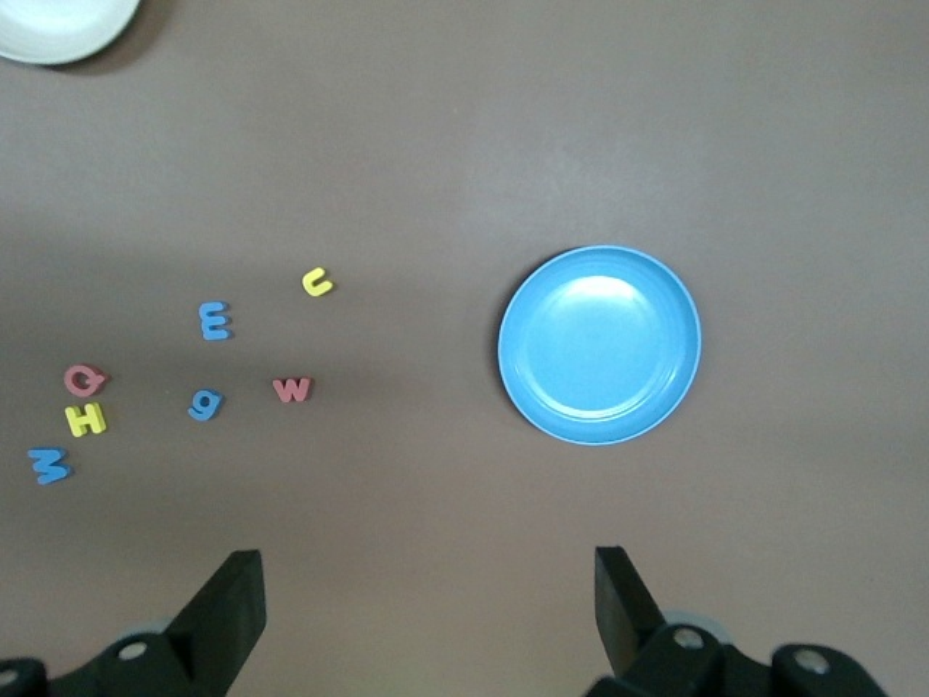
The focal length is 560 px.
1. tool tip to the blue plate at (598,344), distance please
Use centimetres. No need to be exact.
43
